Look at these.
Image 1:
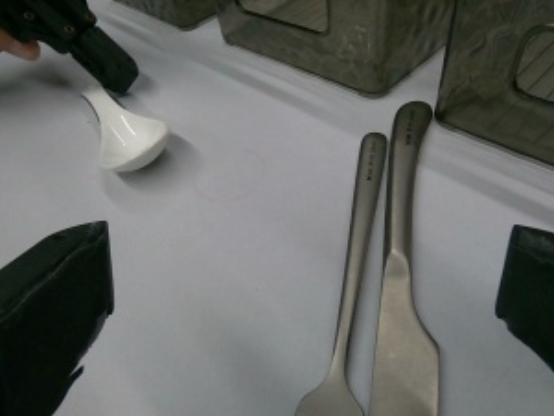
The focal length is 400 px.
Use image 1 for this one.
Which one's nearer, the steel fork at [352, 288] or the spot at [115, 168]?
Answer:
steel fork at [352, 288]
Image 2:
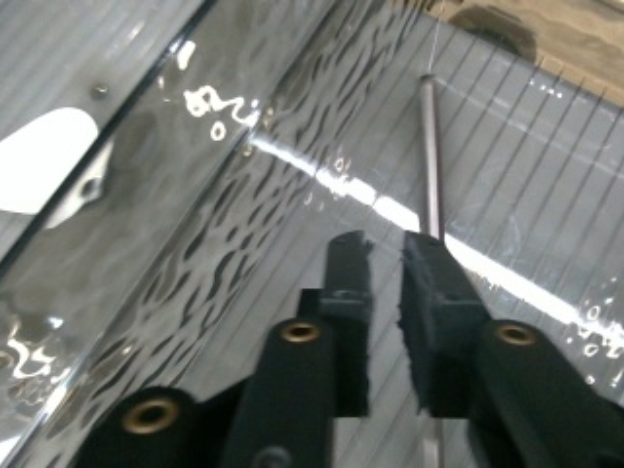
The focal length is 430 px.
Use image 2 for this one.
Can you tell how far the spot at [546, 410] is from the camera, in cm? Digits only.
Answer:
5.0
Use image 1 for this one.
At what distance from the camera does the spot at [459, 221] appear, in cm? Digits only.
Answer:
17.4
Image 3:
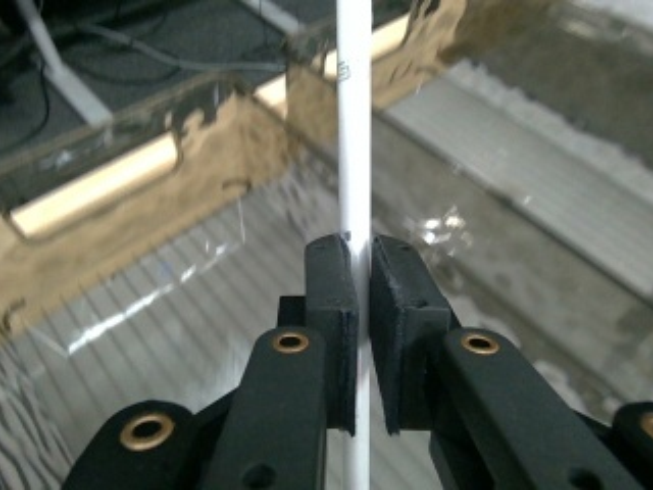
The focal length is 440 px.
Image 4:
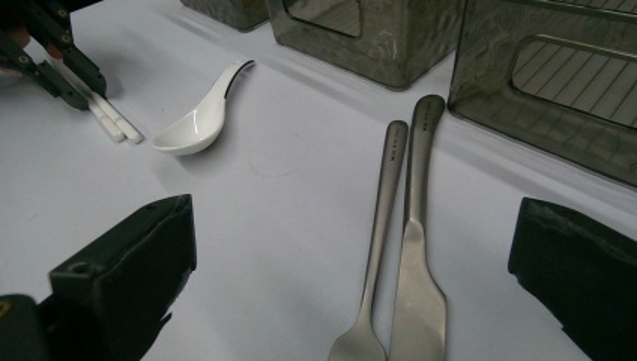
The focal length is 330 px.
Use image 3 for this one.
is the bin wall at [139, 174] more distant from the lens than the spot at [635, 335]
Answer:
yes
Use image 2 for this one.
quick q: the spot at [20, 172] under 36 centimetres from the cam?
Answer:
yes
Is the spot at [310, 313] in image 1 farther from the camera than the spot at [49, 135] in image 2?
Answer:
no
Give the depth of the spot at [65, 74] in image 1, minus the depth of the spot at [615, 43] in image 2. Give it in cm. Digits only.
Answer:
15.6
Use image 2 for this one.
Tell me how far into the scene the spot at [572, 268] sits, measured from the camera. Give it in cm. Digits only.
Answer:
16.4
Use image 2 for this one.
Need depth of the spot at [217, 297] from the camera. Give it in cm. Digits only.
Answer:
17.5
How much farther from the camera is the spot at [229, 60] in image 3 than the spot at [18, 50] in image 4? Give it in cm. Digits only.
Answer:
115.9
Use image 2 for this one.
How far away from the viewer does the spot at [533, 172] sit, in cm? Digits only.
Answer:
17.4
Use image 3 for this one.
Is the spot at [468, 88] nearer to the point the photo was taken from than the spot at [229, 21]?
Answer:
yes
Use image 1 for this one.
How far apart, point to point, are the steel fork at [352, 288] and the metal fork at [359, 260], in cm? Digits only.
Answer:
1.3
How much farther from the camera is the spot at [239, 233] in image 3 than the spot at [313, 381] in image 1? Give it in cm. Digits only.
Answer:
11.8
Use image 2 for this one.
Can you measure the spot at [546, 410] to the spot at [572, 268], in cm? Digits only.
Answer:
13.7
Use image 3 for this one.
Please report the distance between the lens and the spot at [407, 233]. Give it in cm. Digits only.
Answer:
17.9
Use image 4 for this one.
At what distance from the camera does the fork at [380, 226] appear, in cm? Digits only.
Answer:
16.6
